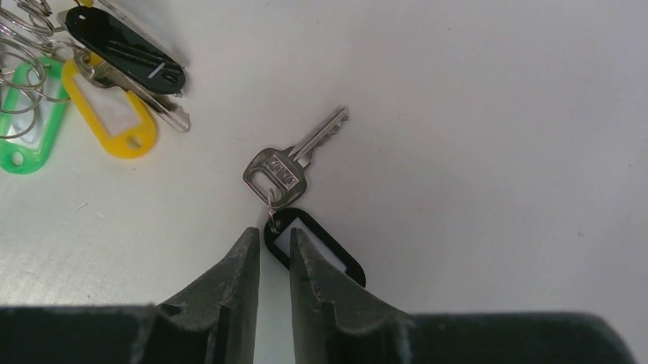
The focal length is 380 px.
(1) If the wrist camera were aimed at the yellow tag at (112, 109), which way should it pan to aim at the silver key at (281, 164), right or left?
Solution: Right
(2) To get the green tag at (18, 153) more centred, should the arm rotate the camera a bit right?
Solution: No
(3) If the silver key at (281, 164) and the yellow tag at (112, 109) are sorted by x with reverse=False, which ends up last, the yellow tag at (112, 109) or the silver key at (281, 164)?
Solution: The silver key
